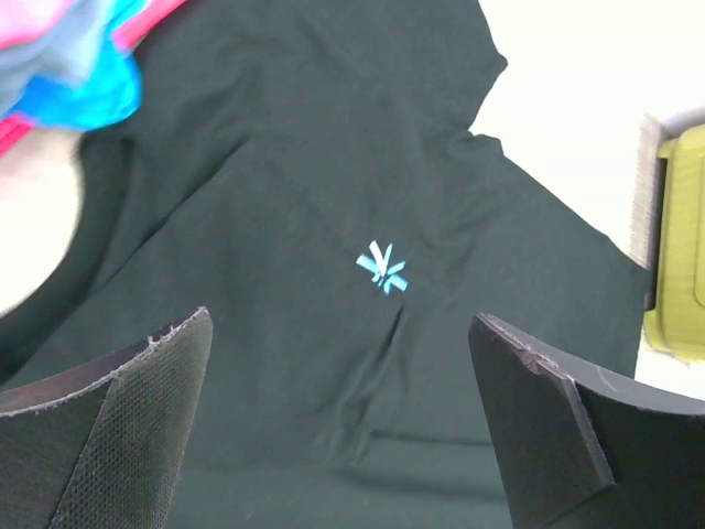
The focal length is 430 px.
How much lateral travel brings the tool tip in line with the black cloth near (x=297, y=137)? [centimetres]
left by 3.6 cm

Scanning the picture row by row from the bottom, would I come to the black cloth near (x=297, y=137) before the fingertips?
no

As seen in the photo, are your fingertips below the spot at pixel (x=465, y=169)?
yes

